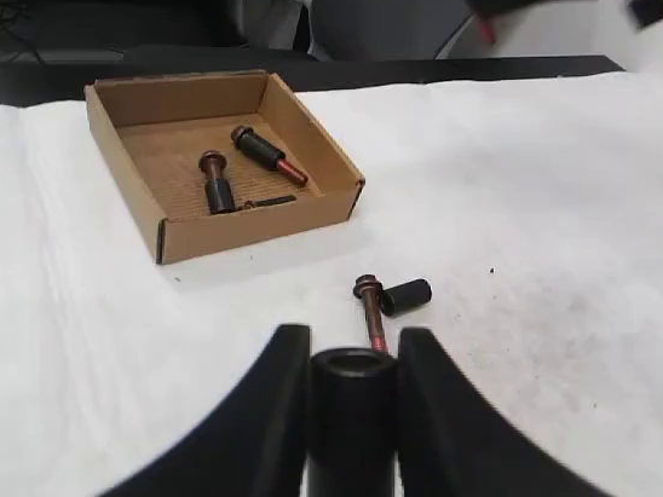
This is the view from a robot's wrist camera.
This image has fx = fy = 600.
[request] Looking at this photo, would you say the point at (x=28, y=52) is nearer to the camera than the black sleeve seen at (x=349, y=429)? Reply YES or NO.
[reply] NO
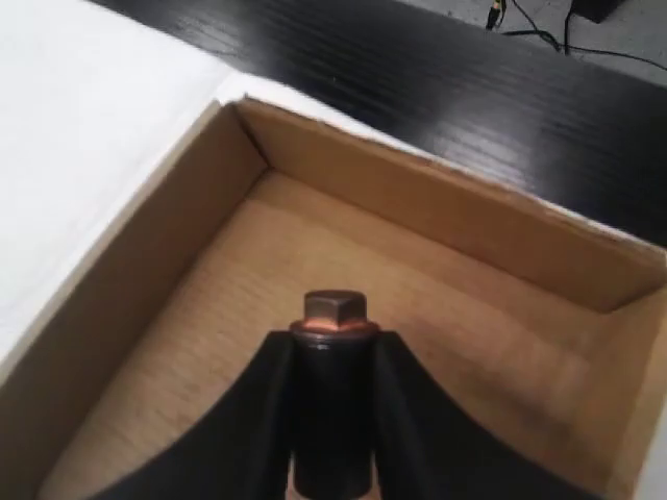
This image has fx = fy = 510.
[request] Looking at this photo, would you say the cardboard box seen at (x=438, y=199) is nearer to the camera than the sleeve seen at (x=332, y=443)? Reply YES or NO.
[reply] NO
